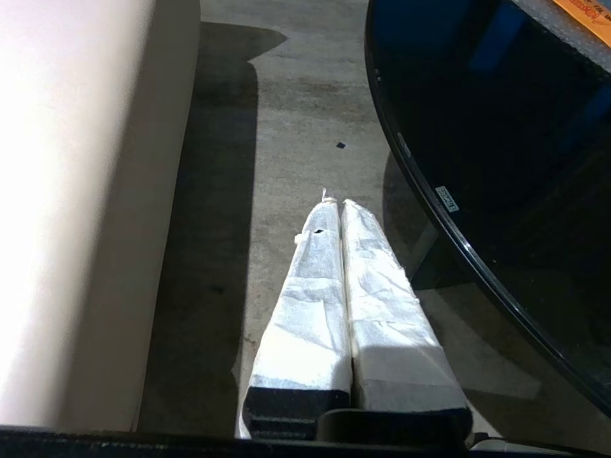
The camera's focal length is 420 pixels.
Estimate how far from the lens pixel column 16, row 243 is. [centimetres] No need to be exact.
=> 29 centimetres
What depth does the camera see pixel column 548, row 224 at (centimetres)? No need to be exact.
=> 35 centimetres
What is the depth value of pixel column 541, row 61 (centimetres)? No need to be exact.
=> 47 centimetres
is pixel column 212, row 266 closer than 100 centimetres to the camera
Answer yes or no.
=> yes
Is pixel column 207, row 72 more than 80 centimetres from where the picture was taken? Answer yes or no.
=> yes
